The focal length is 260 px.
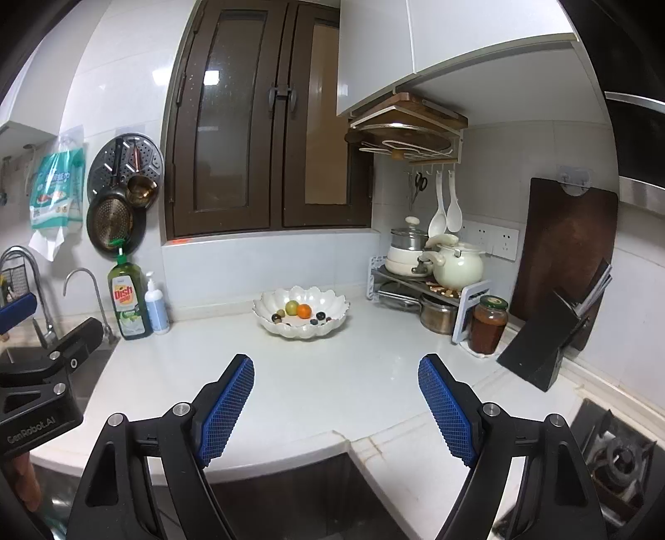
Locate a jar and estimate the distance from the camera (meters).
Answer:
(488, 324), 0.568 meters

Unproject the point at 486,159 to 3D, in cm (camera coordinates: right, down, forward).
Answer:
(46.8, -39.5, 63.0)

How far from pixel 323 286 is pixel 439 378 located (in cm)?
85.0

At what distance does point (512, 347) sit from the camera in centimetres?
51.7

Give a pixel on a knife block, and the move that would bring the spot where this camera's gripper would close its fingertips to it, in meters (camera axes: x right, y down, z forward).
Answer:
(545,345), offset (0.472, 0.099, 0.298)

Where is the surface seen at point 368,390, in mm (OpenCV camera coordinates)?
(66, 216, 498)

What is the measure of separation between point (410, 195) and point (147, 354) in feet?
3.245

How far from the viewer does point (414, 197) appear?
2.781 feet

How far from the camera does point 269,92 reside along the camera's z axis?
67.2 centimetres

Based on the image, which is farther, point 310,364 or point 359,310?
point 359,310

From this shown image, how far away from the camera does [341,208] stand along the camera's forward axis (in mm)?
943

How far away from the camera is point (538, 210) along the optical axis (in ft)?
1.624

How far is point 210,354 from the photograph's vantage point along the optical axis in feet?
1.906

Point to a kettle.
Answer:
(453, 266)

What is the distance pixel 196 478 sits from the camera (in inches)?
1.82

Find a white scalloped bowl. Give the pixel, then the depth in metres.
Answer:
(333, 310), 0.803 metres

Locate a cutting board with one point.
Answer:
(565, 245)

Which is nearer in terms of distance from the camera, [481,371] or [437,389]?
[437,389]

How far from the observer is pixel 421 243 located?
787mm

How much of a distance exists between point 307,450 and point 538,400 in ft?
1.656

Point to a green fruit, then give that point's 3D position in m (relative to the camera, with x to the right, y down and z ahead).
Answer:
(292,308), at (-0.138, 0.069, 0.792)

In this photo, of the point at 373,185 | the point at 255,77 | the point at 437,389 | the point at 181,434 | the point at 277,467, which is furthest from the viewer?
the point at 373,185

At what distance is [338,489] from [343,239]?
2.545 feet
